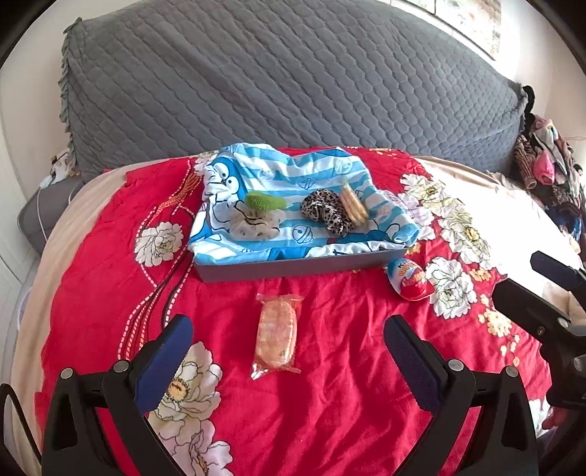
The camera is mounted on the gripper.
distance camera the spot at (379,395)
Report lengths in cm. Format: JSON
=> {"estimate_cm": 19}
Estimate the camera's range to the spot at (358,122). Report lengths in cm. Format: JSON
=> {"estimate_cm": 64}
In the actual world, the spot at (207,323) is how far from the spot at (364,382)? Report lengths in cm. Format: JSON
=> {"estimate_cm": 20}
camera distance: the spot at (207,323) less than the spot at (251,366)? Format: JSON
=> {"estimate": false}
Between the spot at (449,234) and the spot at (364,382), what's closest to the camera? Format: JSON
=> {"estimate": "spot at (364,382)"}
